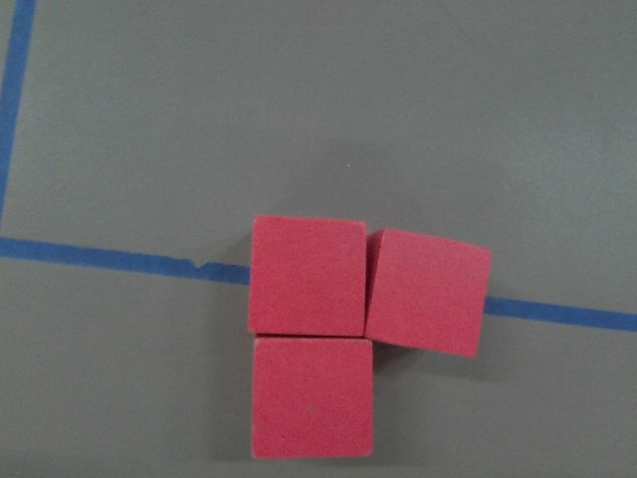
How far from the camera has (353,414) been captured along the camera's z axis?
0.19 metres

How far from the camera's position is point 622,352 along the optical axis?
264 mm

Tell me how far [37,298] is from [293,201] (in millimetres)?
138

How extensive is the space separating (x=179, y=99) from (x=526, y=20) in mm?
208

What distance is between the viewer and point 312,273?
0.640ft

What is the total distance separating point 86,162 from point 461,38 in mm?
220

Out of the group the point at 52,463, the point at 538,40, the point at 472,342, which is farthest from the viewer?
the point at 538,40

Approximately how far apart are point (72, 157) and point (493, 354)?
247mm

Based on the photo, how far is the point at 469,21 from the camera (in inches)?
10.64

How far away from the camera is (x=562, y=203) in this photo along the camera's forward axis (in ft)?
0.88

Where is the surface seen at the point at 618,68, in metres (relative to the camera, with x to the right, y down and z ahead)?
(0.183, -0.105, 0.280)

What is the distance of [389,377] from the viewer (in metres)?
0.25

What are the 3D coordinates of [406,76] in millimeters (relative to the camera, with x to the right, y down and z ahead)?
(50, -94, 263)

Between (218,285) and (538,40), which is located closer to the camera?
(218,285)

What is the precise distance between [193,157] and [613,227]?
0.801ft

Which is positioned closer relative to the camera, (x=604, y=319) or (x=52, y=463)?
(x=52, y=463)

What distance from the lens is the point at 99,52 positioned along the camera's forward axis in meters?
0.24

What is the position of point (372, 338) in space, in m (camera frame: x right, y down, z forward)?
(0.023, 0.041, 0.197)

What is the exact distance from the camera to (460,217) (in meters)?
0.26

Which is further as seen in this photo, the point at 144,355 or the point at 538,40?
the point at 538,40

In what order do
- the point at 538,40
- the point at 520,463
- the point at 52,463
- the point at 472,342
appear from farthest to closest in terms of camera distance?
the point at 538,40 > the point at 520,463 > the point at 52,463 > the point at 472,342

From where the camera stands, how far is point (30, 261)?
0.23m

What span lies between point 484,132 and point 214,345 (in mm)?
191
